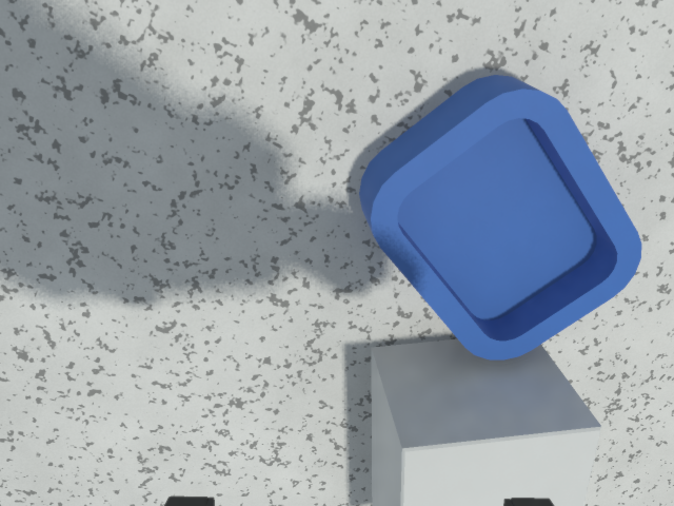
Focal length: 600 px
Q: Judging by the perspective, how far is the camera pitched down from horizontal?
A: 62°
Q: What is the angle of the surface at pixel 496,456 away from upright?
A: 90°
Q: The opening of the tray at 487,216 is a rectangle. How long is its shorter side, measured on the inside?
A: 5 cm
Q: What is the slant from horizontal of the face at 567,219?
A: 0°
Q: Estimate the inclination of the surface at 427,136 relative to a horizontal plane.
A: 90°
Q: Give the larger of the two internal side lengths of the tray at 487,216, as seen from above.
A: 7 cm
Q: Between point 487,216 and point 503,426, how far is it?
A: 7 cm
